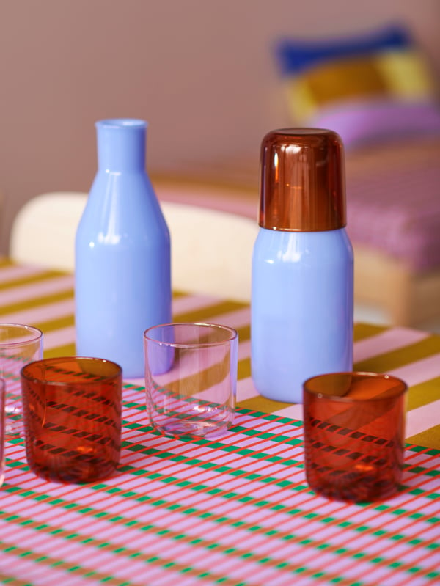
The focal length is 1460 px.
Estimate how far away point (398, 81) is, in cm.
453.3
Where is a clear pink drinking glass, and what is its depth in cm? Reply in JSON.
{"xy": [191, 378], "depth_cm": 126.3}
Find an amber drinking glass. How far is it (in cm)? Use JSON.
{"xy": [72, 418], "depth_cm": 117.0}
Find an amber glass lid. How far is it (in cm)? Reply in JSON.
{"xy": [302, 180], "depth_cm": 130.6}
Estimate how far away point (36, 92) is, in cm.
361.3
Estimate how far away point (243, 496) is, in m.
1.162
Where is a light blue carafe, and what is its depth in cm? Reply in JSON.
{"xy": [301, 265], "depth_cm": 132.6}
